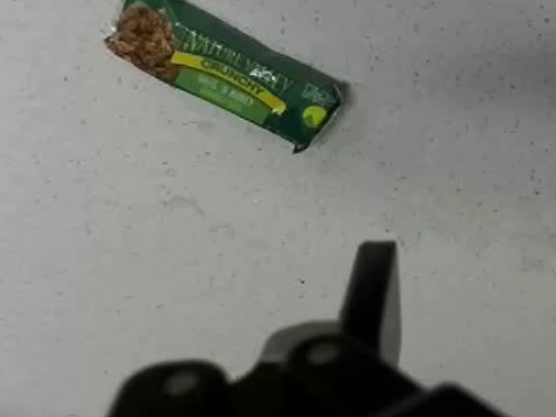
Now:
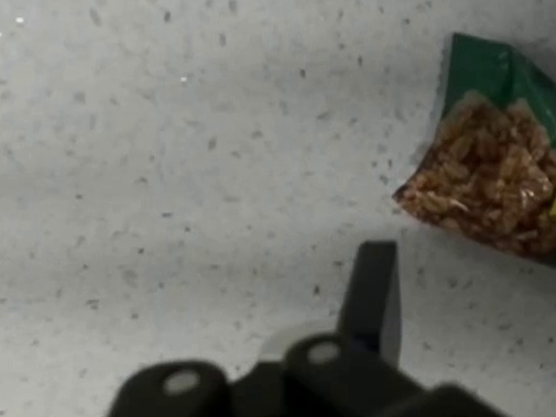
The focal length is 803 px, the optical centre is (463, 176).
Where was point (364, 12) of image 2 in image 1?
out of view
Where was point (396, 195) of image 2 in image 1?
[106, 40]
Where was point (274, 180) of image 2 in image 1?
[45, 21]
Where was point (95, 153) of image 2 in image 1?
out of view
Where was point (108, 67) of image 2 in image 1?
out of view
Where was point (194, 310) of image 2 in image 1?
out of view
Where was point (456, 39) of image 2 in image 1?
out of view
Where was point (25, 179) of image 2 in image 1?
out of view
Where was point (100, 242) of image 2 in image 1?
out of view
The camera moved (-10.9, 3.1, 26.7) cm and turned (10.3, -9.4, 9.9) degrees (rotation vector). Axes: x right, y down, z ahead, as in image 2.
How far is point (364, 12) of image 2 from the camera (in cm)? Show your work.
Match in image 1: out of view, so can't triangulate
Depth: about 19.9 cm
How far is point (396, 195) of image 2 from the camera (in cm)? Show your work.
Match in image 1: (106, 40)
Lens distortion: small
Without the rotation = (106, 40) rotated by (-10.3, 9.4, -9.9) degrees = (251, 237)
Parallax in x = 251 - 396 = -145 px
Pixels from centre = 251 - 463 = -212 px
Depth = (focal length * move right - pixels from centre * move ahead) / parallax = (803 * (-10.9) - (-212) * 26.7) / (-145) = (-8752.7 - (-5660.4)) / (-145) = -3092.3 / (-145) = 21.3 cm
